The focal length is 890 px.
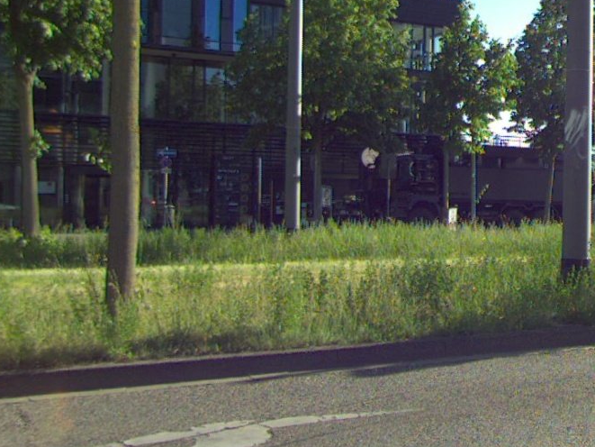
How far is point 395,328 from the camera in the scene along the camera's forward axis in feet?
26.6

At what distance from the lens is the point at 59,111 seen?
4312 cm

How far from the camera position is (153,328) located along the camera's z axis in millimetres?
7775

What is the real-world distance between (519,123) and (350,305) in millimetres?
28531

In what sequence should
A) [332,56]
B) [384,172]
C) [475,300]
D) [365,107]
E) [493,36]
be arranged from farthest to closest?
[384,172], [365,107], [332,56], [493,36], [475,300]

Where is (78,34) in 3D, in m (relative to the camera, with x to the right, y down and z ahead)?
(-3.85, -3.32, 17.31)

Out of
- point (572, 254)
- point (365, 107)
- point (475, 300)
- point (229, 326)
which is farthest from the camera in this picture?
point (365, 107)

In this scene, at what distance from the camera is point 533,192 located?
38.1 metres

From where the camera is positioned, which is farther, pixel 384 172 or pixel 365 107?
pixel 384 172

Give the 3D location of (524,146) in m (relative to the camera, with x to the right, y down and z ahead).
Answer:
(9.85, -3.21, 37.77)

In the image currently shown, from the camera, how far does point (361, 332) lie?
26.1 feet

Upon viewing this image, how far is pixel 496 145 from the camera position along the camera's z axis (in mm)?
37422

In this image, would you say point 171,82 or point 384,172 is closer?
point 384,172

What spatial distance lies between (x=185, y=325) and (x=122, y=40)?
2396 mm

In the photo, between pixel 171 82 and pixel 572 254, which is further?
pixel 171 82

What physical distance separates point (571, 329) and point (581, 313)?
415 mm

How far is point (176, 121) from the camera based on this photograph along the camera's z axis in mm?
44768

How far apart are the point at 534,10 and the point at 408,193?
29.8 feet

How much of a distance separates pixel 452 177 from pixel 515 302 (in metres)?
28.7

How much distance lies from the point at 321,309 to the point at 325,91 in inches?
874

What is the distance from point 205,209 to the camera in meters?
45.5

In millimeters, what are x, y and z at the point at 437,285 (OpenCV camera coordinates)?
(1382, 594, 8796)

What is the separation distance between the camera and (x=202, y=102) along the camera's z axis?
166 feet
